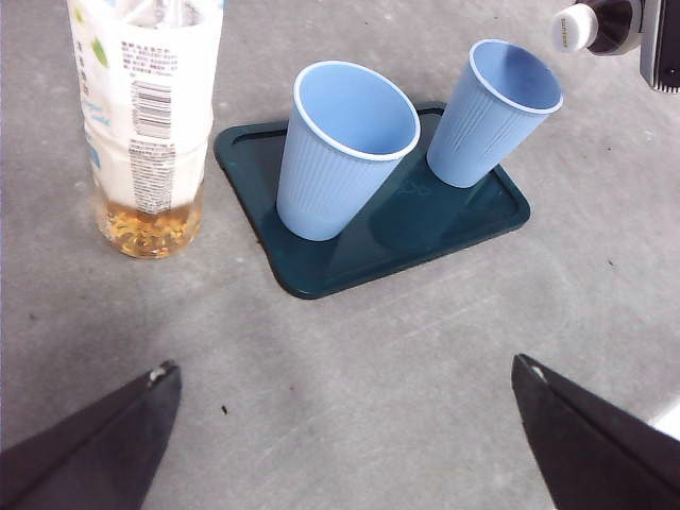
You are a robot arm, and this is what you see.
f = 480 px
Query: Determine the lateral and vertical displacement of the end effector required to align it with the bottle at [606, 27] in the end effector's frame. Give it in m. Answer in a sentence.
Result: The alignment correction needed for the bottle at [606, 27] in the gripper frame is 0.187 meters to the right and 0.104 meters up.
